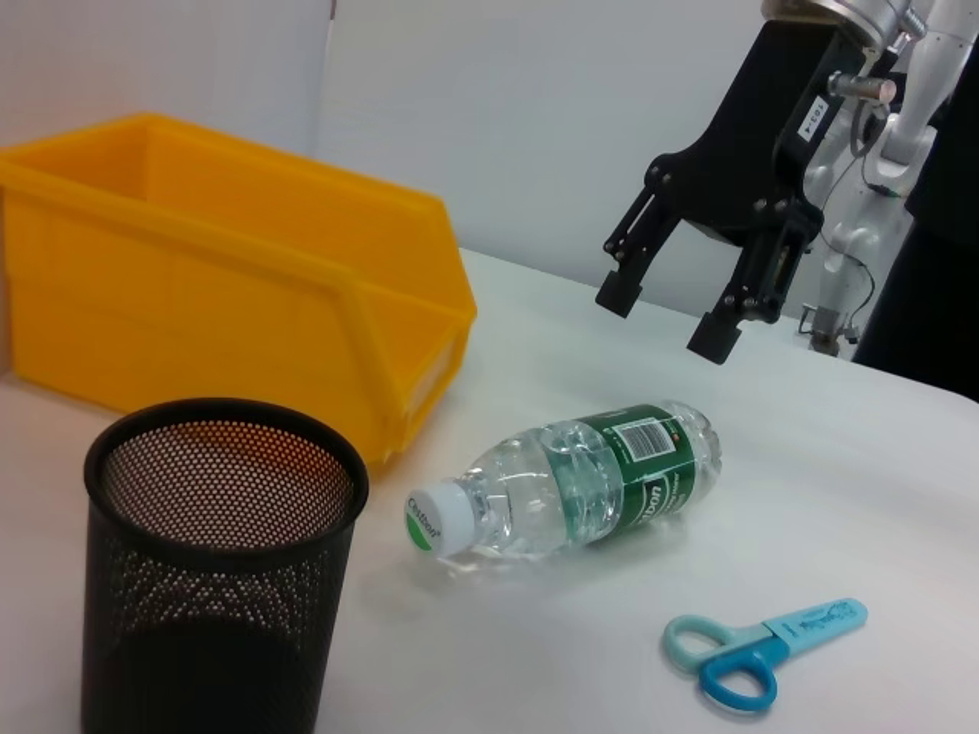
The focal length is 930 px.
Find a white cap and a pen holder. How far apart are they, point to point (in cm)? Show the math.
White cap: at (439, 519), depth ~ 38.9 cm
Pen holder: at (225, 503), depth ~ 32.5 cm
Difference in the image plane ~ 7.3 cm
Depth difference = 38.9 - 32.5 = 6.4 cm
Total distance = sqrt(difference in the image plane**2 + depth difference**2) = sqrt(7.3**2 + 6.4**2) = 9.7 cm
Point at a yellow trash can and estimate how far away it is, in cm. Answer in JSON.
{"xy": [188, 260], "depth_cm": 41.5}
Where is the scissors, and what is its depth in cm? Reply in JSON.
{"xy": [753, 650], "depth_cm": 40.4}
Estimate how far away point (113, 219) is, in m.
0.415
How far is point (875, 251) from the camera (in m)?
1.656
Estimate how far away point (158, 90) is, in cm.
54.7
